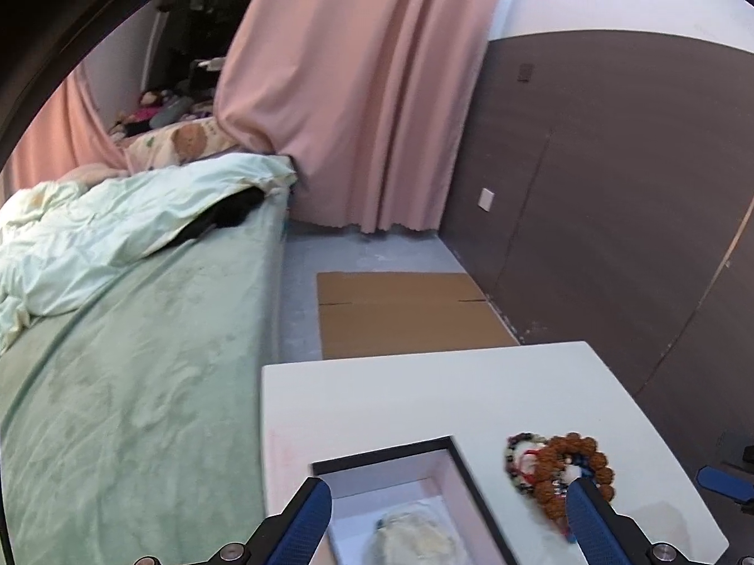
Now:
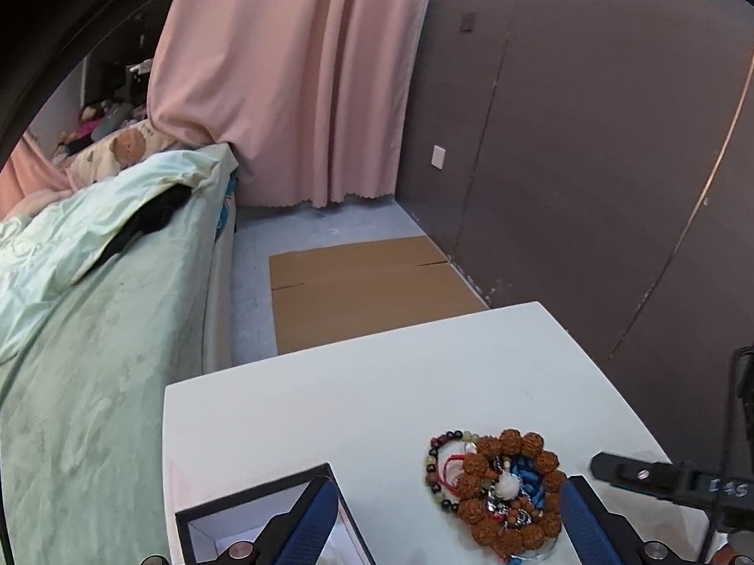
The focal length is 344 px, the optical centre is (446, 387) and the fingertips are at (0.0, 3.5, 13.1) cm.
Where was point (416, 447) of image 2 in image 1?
[493, 444]
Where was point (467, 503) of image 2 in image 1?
[543, 484]
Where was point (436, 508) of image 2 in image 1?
[513, 489]
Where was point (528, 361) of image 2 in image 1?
[578, 387]
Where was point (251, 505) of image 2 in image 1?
[378, 466]
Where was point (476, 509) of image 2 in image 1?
[550, 489]
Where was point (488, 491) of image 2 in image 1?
[556, 478]
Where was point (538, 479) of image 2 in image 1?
[591, 474]
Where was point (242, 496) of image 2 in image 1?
[370, 457]
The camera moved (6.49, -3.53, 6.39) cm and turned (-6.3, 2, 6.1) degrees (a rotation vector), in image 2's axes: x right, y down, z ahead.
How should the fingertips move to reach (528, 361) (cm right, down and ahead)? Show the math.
Match in image 1: (578, 387)
Lens distortion: too large to triangulate
Estimated depth ≈ 35.1 cm
Right of the camera = (x - centre x) · depth / focal length = (528 - 446) · 35.1 / 344 = 8.4 cm
Down from the camera = (y - centre y) · depth / focal length = (361 - 387) · 35.1 / 344 = -2.7 cm
Offset = (right, down, depth) - fingertips = (8.4, -2.7, 35.1) - (0.0, 3.5, 13.1) = (8.4, -6.2, 22.0) cm
Between the fingers? no
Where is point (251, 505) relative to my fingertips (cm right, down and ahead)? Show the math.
Match in image 1: (378, 466)
Lens distortion: too large to triangulate
Estimated depth ≈ 17.1 cm
Right of the camera ≈ -11.5 cm
Down from the camera ≈ 6.9 cm
Offset = (right, down, depth) - fingertips = (-11.5, 6.9, 17.1) - (0.0, 3.5, 13.1) = (-11.5, 3.4, 4.0) cm
Between the fingers? no
